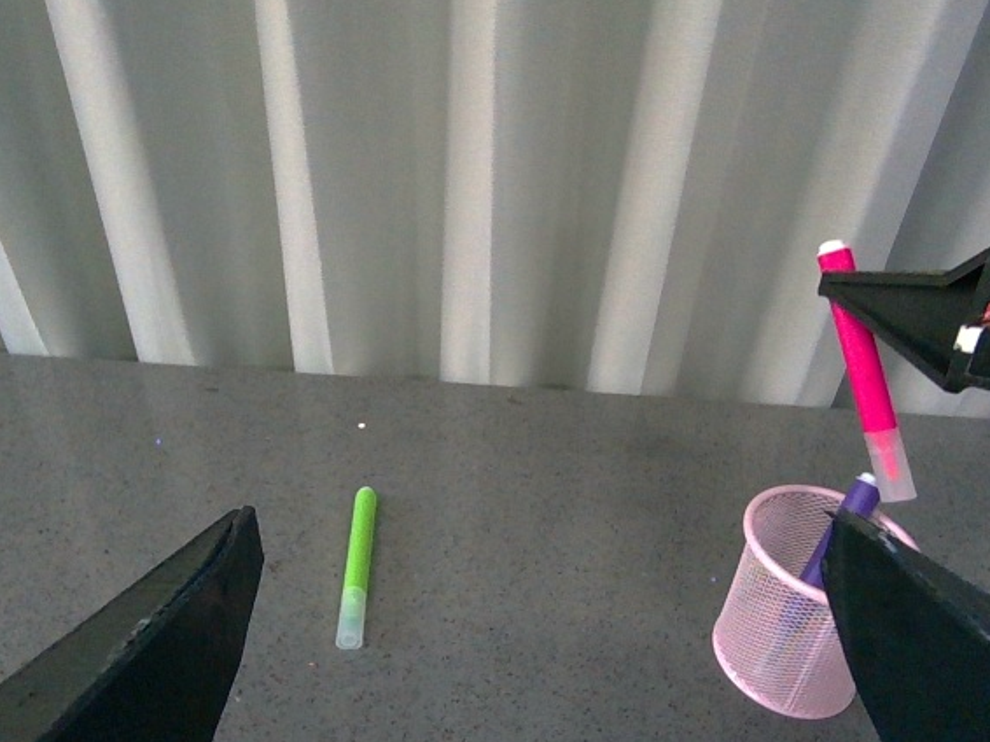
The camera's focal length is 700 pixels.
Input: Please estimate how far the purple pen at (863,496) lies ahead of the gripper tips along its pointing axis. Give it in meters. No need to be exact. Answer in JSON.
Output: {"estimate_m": 0.22}
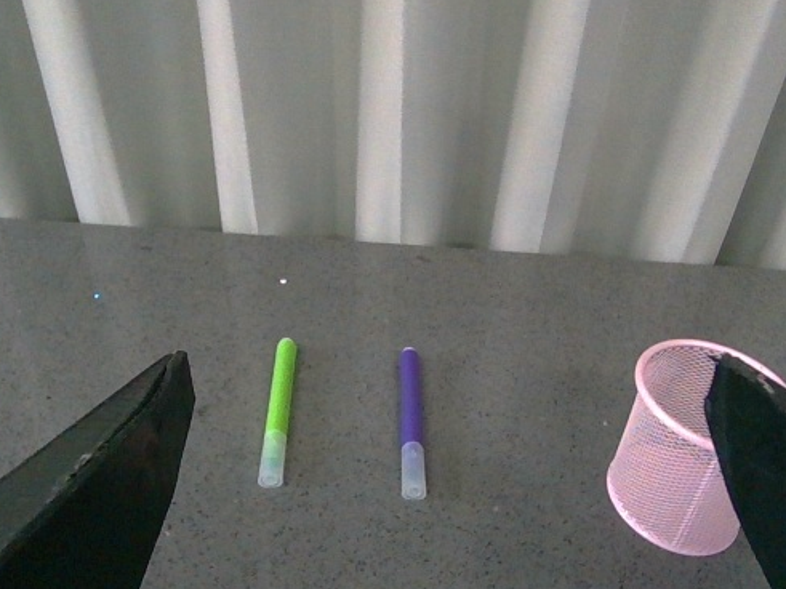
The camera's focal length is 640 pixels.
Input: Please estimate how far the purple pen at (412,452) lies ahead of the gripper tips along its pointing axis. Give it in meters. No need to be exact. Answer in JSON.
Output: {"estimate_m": 0.22}
